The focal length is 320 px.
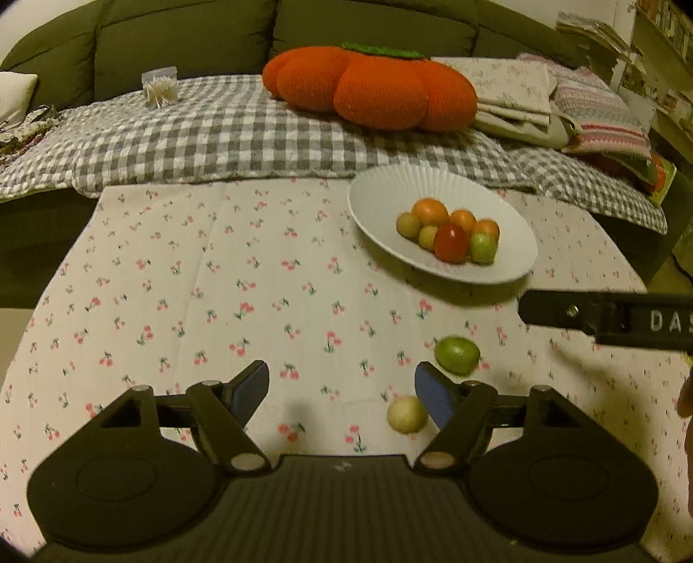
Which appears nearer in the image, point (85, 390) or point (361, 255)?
point (85, 390)

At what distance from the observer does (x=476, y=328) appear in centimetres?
26.7

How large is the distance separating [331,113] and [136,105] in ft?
1.688

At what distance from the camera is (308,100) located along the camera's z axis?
39.8cm

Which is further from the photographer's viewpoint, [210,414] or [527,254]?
[527,254]

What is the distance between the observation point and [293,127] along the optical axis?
40.4cm

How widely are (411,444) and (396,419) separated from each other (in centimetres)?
2.2

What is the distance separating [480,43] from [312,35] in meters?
0.509

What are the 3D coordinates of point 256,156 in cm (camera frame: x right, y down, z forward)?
(-11.2, -17.6, 38.6)

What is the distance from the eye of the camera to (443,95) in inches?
15.23

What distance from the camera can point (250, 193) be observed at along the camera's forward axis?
380 millimetres

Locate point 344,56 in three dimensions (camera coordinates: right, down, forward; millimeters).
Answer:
(4, -347, 387)

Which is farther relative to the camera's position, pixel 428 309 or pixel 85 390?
pixel 428 309

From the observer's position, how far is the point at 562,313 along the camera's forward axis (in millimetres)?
124

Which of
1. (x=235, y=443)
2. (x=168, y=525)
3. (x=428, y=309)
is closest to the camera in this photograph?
(x=168, y=525)

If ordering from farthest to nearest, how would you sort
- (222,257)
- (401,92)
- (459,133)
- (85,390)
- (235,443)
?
(459,133), (401,92), (222,257), (85,390), (235,443)

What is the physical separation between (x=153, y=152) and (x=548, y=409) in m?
0.484

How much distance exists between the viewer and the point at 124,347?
0.216 meters

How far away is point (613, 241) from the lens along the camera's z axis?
555 millimetres

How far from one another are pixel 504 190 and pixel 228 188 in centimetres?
39.6

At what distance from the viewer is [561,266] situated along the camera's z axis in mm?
349

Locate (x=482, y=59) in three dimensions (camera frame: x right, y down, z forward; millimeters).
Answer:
(356, -589, 606)

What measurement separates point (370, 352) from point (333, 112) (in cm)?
35.9
